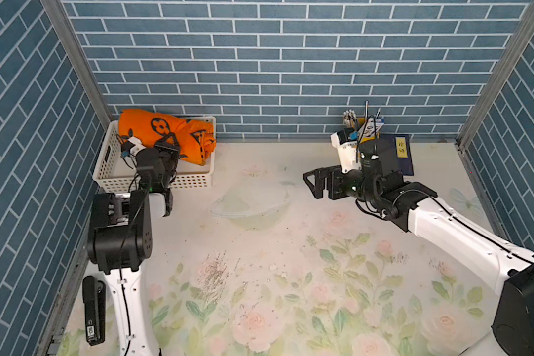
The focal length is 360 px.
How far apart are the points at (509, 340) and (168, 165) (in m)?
0.800
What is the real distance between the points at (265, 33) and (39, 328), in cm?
92.1
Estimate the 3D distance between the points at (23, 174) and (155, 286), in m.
0.396
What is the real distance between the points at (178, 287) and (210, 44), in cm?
64.6
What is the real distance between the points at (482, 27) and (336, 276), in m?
0.760
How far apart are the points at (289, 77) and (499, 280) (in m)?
0.777
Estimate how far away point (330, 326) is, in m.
0.848
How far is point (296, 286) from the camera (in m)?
0.912
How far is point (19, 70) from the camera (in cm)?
79.2
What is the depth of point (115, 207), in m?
0.674
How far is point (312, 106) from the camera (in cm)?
116.2
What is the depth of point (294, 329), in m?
0.846
